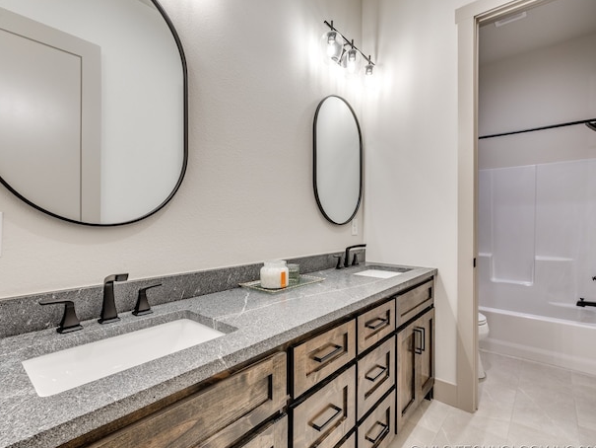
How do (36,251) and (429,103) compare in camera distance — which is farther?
(429,103)

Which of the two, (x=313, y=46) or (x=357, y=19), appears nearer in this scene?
(x=313, y=46)

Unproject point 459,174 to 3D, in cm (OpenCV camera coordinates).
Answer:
(96, -29, 190)

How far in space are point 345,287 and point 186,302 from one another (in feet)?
2.21

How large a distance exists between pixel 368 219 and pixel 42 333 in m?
1.92

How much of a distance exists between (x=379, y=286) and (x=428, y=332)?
28.1 inches

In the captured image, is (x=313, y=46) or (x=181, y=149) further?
(x=313, y=46)

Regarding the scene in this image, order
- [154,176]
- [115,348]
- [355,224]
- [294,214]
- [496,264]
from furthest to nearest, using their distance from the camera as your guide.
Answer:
[496,264] → [355,224] → [294,214] → [154,176] → [115,348]

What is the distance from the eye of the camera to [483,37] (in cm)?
282

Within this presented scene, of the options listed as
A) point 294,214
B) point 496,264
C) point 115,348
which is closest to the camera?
point 115,348

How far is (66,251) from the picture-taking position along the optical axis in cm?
96

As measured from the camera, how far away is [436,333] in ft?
6.54

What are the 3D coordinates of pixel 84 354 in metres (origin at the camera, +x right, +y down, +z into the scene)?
(-0.56, 0.34, 0.83)

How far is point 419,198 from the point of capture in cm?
208

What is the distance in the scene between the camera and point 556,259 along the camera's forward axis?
9.51 feet

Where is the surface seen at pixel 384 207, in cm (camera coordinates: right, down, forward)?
(61, -11, 224)

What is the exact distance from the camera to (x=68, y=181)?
96 centimetres

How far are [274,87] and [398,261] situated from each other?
1.35 meters

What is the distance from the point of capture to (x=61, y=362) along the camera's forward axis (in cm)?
79

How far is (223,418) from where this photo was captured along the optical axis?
720 mm

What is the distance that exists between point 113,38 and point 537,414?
2.70 meters

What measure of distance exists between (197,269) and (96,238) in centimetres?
39

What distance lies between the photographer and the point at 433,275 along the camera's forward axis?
1.96 m
